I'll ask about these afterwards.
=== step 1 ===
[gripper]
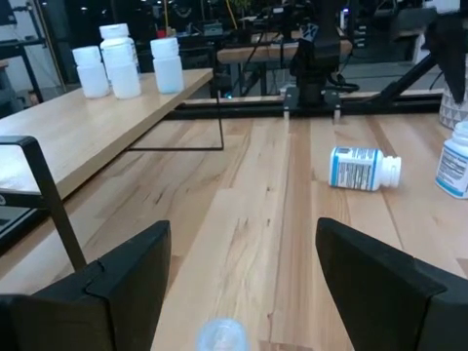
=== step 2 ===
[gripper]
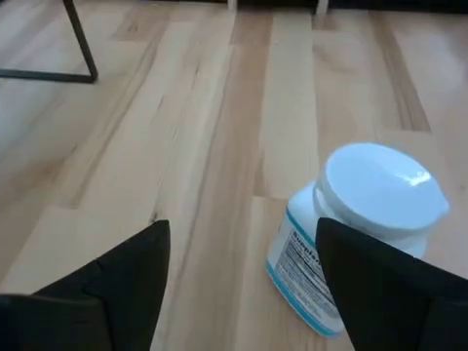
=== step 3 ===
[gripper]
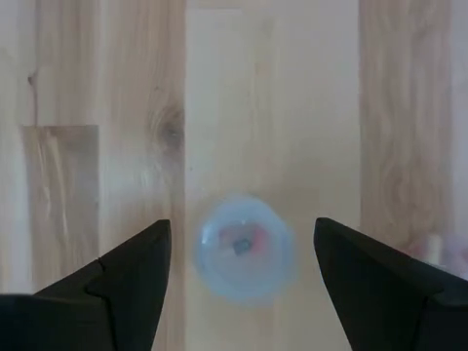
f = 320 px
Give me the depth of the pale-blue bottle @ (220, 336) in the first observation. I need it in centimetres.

Looks like 18.7 centimetres.

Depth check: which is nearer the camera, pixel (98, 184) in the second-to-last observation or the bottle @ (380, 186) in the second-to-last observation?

The bottle @ (380, 186) in the second-to-last observation, I think.

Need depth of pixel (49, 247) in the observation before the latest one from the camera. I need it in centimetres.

About 17.9 centimetres from the camera.

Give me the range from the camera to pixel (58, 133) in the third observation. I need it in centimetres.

Roughly 15.4 centimetres from the viewpoint.

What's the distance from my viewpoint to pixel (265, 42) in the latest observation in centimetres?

16.2 centimetres or so.

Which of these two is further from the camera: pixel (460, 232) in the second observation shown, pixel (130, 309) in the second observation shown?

Pixel (460, 232) in the second observation shown, it's more distant.

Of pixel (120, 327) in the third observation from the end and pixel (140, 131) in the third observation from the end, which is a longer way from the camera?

It's pixel (140, 131) in the third observation from the end.

